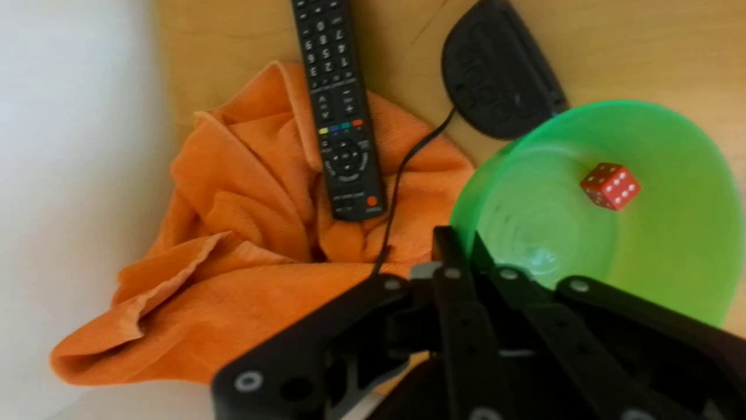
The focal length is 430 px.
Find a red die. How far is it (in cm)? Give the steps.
Location: (611, 186)
Endpoints: (594, 168), (627, 204)
Size in pixels = √((627 - 594)² + (204 - 168)²) = 49 px
Real size ≈ 2.2 cm
Depth = focal length · real size / size in pixels = 430 · 2.2 / 49 = 19.3 cm
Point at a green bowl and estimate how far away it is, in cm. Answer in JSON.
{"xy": [688, 251], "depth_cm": 18.4}
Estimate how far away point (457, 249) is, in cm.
14.7
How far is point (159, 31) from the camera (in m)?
0.46
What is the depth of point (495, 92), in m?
0.29
